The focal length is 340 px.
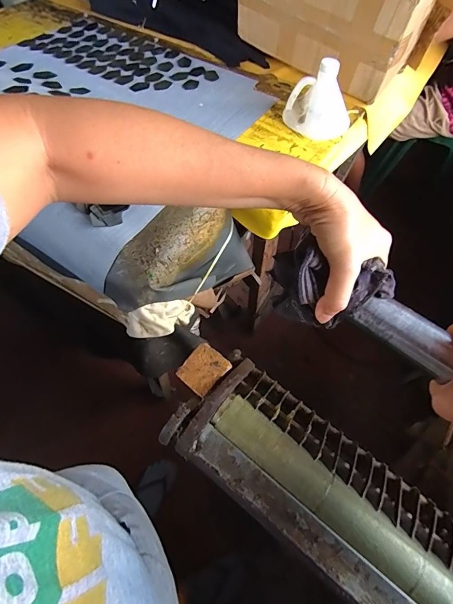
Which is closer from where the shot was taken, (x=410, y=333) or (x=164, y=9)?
(x=410, y=333)

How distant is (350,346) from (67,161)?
1450 mm

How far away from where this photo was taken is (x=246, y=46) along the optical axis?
0.934 metres

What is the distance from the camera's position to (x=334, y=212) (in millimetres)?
251

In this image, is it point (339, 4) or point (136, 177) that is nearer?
point (136, 177)

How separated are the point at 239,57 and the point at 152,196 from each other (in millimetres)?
949

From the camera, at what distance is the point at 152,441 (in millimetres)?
1236

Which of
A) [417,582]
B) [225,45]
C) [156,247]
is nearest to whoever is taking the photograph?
[417,582]

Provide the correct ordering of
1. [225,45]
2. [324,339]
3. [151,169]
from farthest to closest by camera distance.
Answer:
[324,339] → [225,45] → [151,169]

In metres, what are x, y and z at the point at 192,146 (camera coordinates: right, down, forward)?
(-0.023, -0.107, 0.224)

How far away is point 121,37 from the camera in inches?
38.45

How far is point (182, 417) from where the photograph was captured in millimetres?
312

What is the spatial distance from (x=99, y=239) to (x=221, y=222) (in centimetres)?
24.6

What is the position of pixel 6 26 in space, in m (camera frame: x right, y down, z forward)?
(-0.718, -0.898, 1.047)

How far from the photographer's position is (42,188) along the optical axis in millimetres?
224

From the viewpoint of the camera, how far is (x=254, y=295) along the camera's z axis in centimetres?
112.7

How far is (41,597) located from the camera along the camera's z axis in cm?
19.2

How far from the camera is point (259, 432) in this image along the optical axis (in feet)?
0.985

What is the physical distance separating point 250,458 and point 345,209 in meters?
0.217

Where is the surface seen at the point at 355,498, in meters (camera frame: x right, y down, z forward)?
(0.103, 0.153, 0.285)

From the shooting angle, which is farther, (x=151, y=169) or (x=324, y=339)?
(x=324, y=339)

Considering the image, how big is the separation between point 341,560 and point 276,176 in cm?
29.0

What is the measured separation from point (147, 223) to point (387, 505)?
546 mm
